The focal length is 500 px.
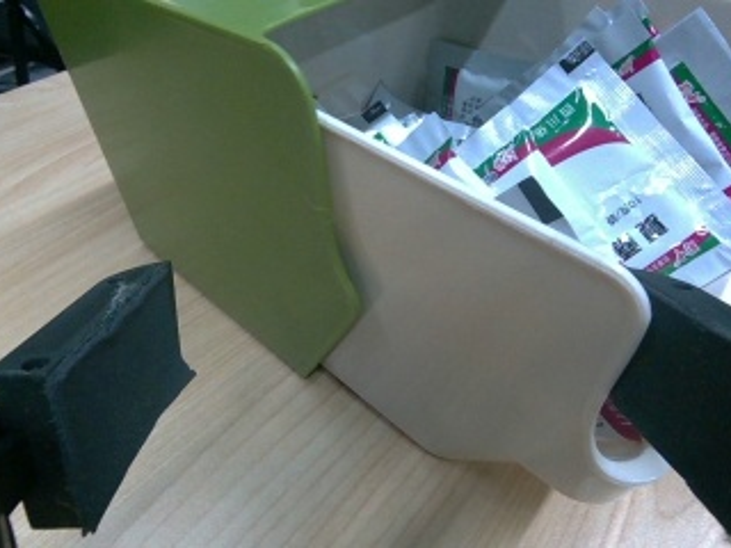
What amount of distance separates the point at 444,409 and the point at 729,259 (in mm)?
85

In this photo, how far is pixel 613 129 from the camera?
0.147 m

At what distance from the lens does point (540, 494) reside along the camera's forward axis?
16.4 centimetres

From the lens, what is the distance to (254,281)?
6.66 inches

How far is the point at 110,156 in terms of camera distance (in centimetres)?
20.2

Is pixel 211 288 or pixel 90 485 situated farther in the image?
pixel 211 288

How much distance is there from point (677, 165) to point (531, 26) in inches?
3.24

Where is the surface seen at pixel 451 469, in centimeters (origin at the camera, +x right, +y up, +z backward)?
(2.9, -6.6, -16.9)

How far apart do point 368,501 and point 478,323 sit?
9.2 cm

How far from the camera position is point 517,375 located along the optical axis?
3.99 inches

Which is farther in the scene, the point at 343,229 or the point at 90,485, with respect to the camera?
the point at 343,229

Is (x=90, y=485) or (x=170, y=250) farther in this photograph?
(x=170, y=250)

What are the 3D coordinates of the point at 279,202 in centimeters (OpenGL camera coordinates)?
(-2.2, 1.9, -12.7)

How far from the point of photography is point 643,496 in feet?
0.539

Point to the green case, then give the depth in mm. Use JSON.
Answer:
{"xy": [202, 172], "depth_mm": 150}

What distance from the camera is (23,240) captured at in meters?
0.247

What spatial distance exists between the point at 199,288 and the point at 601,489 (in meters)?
0.172

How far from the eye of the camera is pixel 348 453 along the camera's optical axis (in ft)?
0.567
